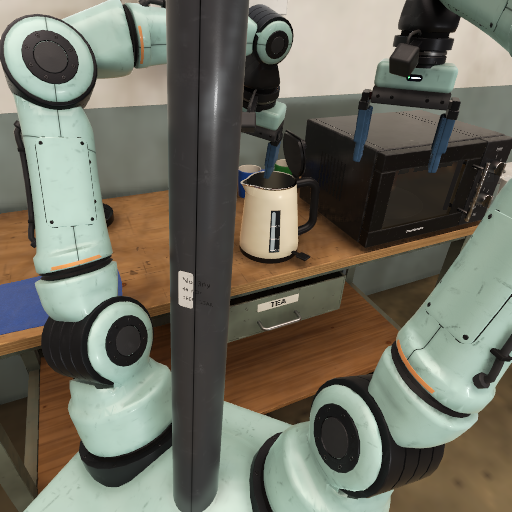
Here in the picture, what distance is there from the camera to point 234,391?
4.356 ft

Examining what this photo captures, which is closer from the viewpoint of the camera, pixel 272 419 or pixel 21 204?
pixel 272 419

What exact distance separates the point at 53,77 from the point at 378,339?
1.469 m

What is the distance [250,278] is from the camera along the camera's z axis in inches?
35.73

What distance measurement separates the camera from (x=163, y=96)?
1.187m

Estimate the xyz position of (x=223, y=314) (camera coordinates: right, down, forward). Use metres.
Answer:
(-0.028, 0.050, 0.321)

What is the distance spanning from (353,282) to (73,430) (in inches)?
57.90

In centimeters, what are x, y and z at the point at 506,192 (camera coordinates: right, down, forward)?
(19.0, -4.8, 28.6)

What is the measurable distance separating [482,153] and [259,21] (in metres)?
0.781

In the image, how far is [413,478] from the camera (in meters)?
0.358

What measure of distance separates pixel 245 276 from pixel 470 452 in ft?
3.887

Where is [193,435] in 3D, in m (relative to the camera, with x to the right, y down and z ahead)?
(-0.061, 0.174, 0.366)

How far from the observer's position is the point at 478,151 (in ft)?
3.295

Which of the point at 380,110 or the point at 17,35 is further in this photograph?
the point at 380,110

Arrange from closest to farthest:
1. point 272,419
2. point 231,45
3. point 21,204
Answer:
point 231,45, point 272,419, point 21,204

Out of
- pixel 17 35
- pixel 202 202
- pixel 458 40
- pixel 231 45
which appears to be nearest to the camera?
pixel 231 45

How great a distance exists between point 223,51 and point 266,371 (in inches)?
51.20

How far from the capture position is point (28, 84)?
0.390 metres

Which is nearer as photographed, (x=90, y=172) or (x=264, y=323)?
(x=90, y=172)

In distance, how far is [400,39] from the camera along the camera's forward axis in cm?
45.8

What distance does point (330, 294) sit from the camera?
3.483 feet

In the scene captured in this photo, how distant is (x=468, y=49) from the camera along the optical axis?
1.589 meters

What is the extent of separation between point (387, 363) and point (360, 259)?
27.81 inches
